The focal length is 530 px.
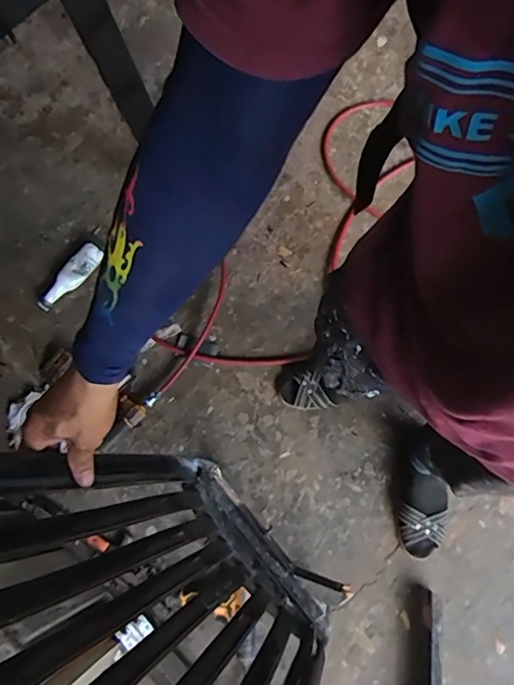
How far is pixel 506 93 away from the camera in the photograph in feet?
0.63

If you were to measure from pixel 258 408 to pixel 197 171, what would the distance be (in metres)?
0.99

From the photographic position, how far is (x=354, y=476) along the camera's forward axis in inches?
48.22

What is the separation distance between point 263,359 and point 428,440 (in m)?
0.47

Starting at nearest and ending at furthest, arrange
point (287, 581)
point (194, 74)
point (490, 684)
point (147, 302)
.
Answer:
point (194, 74) → point (147, 302) → point (287, 581) → point (490, 684)

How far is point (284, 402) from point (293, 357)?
11.9cm

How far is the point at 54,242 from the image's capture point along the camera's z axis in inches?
57.90

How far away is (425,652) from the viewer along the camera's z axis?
3.629ft

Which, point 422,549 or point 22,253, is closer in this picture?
point 422,549

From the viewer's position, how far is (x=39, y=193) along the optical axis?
1.50 m

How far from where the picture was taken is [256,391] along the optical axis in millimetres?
1300

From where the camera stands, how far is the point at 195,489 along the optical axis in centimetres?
82.7

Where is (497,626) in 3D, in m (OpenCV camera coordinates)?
(0.522, 0.618, 1.147)

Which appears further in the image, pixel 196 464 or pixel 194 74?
pixel 196 464

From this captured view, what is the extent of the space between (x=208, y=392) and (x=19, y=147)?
3.082ft

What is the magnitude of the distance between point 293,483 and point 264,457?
0.301ft

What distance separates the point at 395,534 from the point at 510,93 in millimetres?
1124

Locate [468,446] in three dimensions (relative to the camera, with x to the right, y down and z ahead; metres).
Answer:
(0.218, 0.107, 0.544)

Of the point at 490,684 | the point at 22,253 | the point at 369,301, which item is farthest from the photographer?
the point at 22,253

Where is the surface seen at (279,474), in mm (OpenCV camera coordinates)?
(53, 311, 1242)

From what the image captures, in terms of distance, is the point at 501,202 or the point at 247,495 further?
the point at 247,495

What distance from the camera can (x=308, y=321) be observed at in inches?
53.23

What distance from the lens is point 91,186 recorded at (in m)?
1.50
